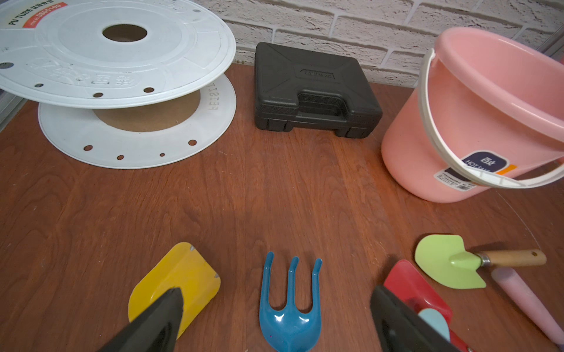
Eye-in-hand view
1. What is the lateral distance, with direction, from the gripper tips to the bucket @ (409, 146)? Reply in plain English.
From here, 202 millimeters to the right.
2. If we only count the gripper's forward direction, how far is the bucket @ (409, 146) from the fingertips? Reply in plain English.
Close to 231 millimeters.
